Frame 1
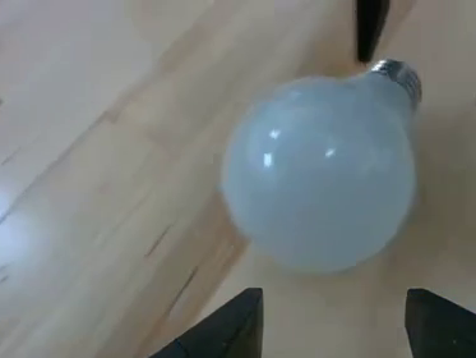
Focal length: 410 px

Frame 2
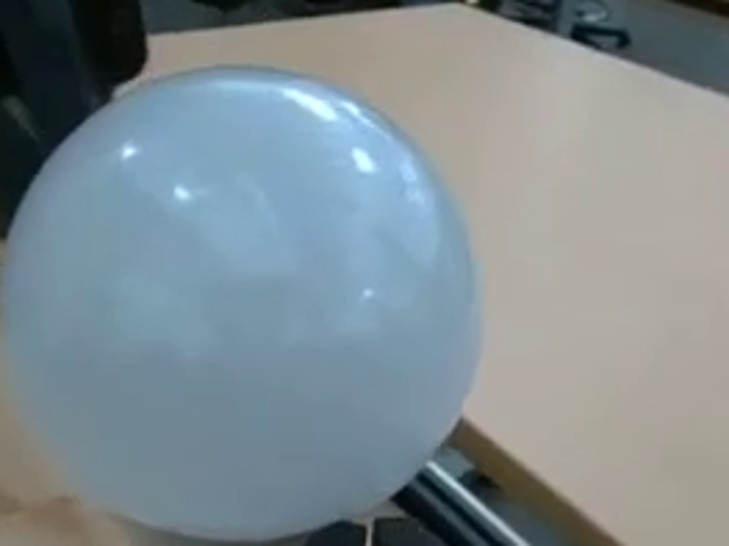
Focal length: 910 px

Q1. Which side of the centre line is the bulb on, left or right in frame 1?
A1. right

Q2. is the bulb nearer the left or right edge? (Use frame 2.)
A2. left

